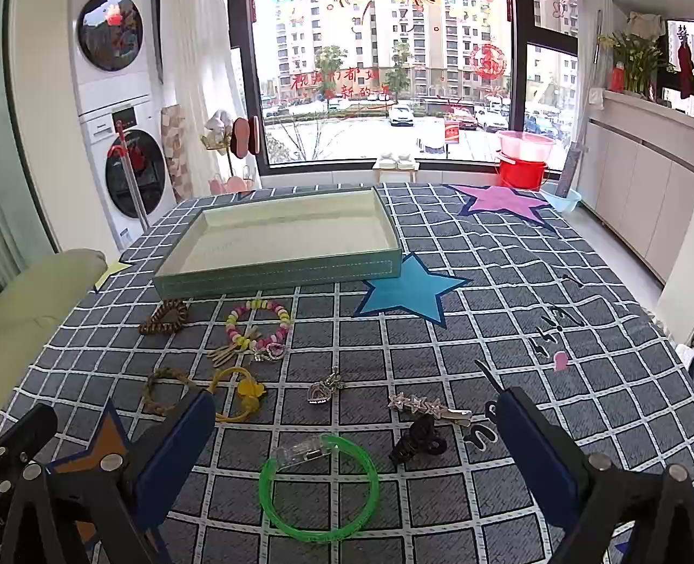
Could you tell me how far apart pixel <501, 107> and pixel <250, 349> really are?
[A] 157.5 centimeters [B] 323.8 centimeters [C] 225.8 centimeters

C

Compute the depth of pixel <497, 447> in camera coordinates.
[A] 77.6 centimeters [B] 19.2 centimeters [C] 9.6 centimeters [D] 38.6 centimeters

B

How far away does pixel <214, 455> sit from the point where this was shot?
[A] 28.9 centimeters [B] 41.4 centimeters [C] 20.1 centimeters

C

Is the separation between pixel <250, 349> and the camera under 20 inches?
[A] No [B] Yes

B

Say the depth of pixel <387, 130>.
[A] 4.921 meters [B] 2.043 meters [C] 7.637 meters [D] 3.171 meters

B

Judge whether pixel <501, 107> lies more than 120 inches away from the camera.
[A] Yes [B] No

B

